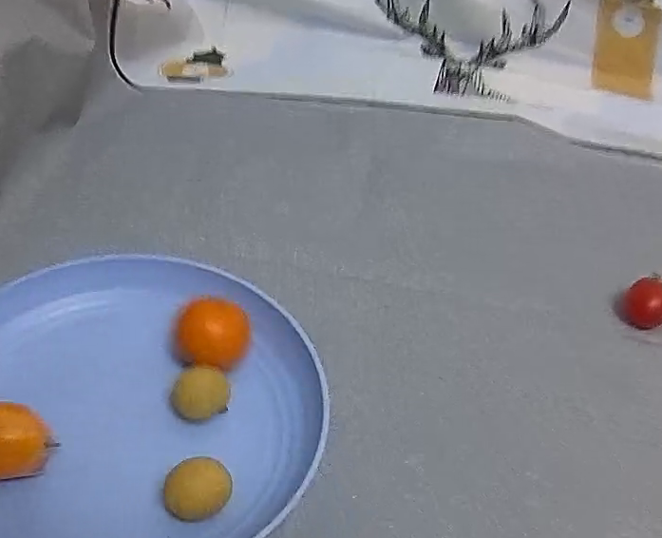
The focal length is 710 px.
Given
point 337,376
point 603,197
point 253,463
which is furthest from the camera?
point 603,197

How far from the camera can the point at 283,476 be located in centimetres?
29.4

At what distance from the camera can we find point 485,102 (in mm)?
596

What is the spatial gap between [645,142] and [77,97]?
460mm

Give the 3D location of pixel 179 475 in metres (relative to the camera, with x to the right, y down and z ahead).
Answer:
(-0.062, 0.085, 0.280)

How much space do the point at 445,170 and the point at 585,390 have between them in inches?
7.99

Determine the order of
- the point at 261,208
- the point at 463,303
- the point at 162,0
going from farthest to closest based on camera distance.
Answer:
1. the point at 162,0
2. the point at 261,208
3. the point at 463,303

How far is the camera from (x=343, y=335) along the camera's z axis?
0.383m

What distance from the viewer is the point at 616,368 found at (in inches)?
15.09

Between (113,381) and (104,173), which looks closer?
(113,381)

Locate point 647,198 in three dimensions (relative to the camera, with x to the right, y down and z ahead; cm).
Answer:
(24.5, -6.4, 51.1)

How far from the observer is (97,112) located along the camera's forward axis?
0.541m

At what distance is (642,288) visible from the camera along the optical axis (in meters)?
0.411

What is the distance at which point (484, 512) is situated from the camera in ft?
1.003

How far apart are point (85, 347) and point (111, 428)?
2.11 inches

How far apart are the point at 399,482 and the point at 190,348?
0.383 ft

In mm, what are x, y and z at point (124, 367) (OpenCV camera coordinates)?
(-102, 48, 340)

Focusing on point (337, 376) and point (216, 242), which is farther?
point (216, 242)

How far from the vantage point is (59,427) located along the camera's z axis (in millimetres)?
309

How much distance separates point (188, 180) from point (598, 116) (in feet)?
1.192

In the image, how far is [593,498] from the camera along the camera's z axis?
31.7 cm

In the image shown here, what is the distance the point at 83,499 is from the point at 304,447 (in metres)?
0.100

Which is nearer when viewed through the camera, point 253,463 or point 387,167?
point 253,463
